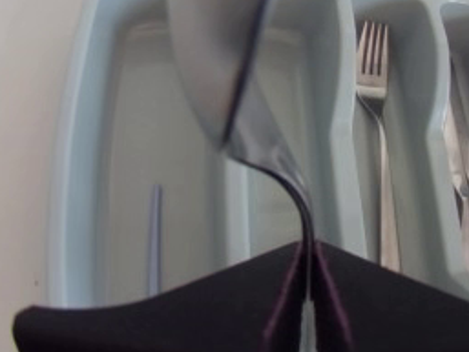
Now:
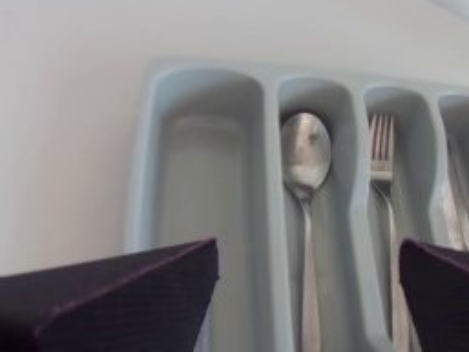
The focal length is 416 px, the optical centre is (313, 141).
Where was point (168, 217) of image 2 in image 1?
[117, 141]
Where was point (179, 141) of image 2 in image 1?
[134, 52]
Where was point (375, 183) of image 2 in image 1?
[363, 100]
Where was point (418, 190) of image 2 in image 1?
[415, 111]
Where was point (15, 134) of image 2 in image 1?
out of view
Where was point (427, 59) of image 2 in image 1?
out of view
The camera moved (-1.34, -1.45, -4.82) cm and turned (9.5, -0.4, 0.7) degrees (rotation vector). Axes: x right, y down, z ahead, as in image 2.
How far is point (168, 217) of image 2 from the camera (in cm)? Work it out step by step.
Same point in image 1: (117, 141)
Lens distortion: too large to triangulate
Estimated depth ~ 27.2 cm
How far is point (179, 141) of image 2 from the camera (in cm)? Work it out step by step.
Same point in image 1: (134, 52)
Lens distortion: too large to triangulate
Estimated depth ~ 30.3 cm
